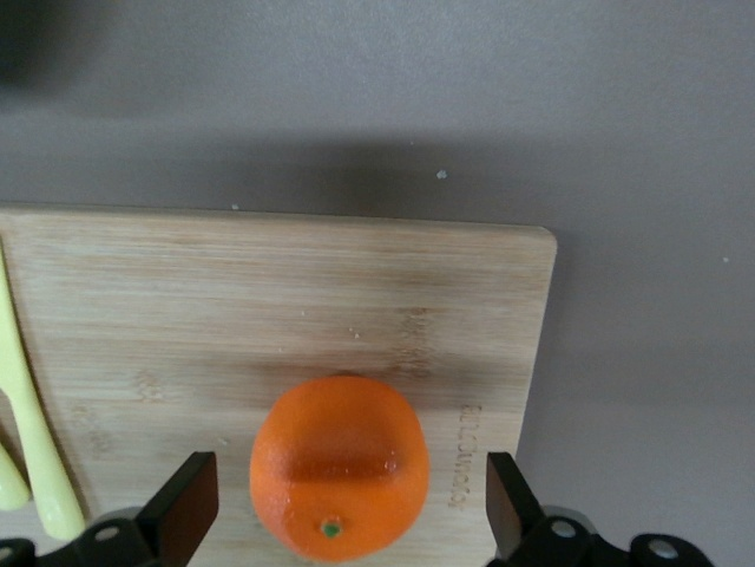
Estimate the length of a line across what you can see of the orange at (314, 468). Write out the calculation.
Physical size: about 7.1 cm
Edges: (250, 468), (429, 468)
Size in the image = 429 - 250 = 179 px
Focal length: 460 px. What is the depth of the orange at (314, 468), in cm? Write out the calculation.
Distance = focal length * physical size / size in the image = 460 * 7.1 / 179 = 18.2 cm
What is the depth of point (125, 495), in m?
0.241
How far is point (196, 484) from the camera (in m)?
0.134
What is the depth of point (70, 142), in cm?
18.3
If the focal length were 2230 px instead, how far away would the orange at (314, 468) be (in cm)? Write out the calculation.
Distance = focal length * physical size / size in the image = 2230 * 7.1 / 179 = 88.5 cm
